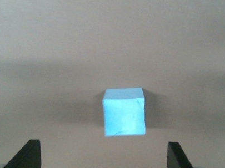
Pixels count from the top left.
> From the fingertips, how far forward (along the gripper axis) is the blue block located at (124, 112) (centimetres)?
About 14.2 centimetres.
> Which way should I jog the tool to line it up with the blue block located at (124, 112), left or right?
Easy: right.
